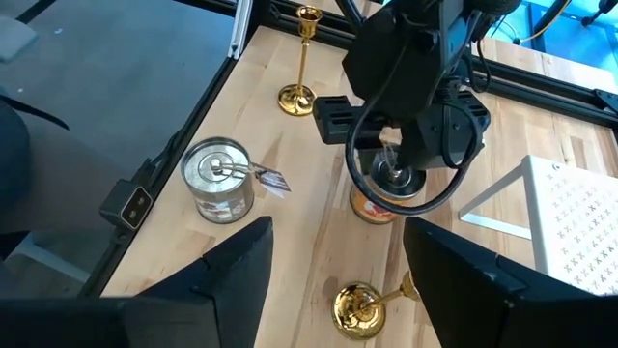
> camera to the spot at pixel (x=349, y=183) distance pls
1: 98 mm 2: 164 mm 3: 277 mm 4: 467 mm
4
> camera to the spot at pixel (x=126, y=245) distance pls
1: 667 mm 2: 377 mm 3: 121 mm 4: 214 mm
2
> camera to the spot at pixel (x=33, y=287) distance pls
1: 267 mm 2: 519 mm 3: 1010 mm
3
